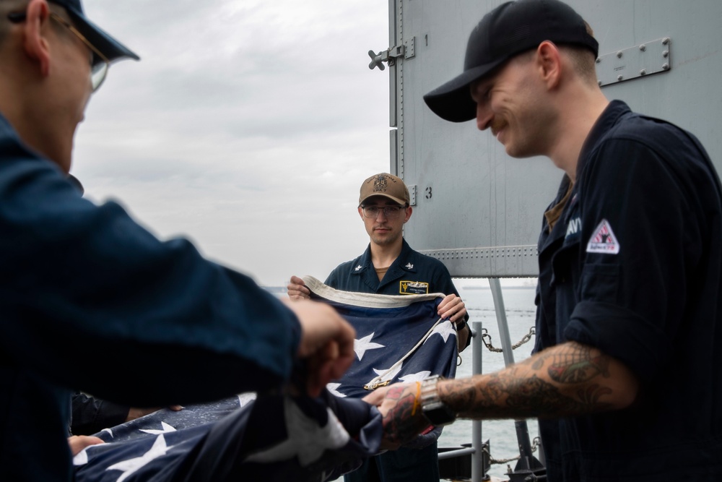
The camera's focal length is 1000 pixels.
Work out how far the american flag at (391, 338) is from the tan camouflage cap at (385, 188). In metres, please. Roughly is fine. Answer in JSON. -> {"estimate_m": 0.6}
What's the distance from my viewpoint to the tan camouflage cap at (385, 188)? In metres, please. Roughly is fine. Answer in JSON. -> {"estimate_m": 3.6}
